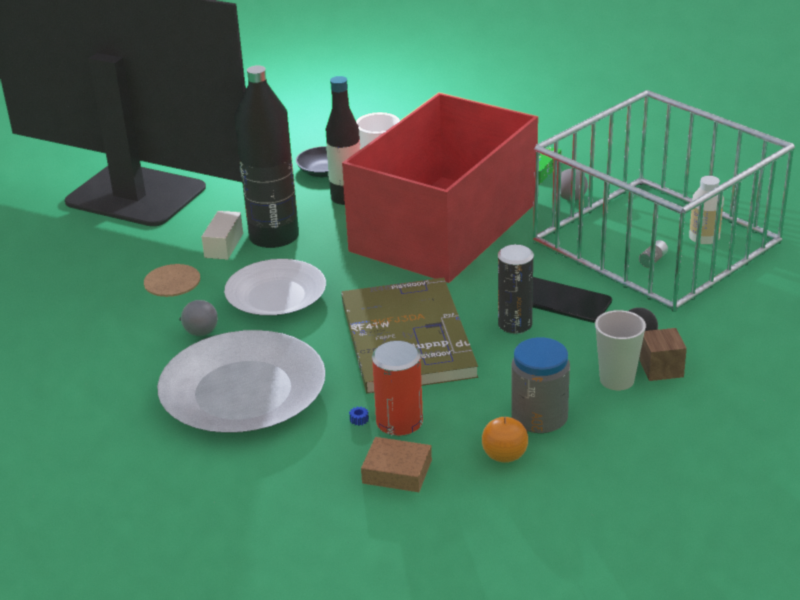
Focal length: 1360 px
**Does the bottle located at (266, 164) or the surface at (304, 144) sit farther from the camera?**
the surface at (304, 144)

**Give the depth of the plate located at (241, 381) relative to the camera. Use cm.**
201 cm

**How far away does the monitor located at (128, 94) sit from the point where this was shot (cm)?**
236 cm

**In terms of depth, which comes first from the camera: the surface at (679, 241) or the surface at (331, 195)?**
the surface at (679, 241)

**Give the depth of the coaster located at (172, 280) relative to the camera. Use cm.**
224 cm

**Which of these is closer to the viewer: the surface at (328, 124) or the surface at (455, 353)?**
the surface at (455, 353)

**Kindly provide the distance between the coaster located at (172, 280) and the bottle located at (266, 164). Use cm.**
25 cm

